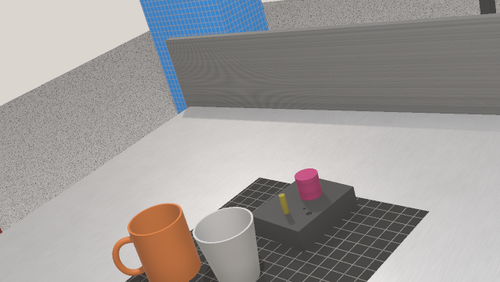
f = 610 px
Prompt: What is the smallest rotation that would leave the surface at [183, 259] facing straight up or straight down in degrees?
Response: ~90 deg.

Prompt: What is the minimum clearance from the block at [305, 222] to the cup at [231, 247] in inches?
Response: ~2.0 inches.

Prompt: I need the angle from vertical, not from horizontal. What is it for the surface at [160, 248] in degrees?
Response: ~0 deg.

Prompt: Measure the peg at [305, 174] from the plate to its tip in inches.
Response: ~1.5 inches.

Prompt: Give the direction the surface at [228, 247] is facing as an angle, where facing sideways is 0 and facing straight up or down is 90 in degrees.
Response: ~8 deg.

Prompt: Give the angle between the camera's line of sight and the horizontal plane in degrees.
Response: ~23 deg.

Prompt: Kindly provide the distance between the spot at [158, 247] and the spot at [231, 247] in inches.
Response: ~4.8 inches.

